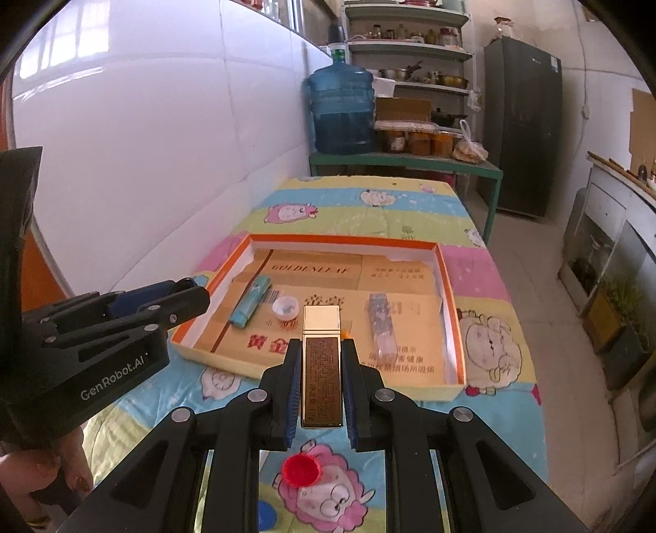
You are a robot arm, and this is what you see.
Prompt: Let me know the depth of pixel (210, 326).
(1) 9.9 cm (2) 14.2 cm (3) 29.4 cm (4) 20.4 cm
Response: 3

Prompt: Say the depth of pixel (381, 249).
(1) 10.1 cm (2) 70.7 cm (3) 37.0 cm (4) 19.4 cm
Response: 3

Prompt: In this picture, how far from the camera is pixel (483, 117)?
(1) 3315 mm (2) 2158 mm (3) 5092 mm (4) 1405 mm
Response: 4

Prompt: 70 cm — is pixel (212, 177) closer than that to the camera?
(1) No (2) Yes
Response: 2

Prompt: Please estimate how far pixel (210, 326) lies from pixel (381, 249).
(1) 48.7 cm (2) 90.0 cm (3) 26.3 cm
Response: 3

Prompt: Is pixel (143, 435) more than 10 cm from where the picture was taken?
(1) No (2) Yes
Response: 2

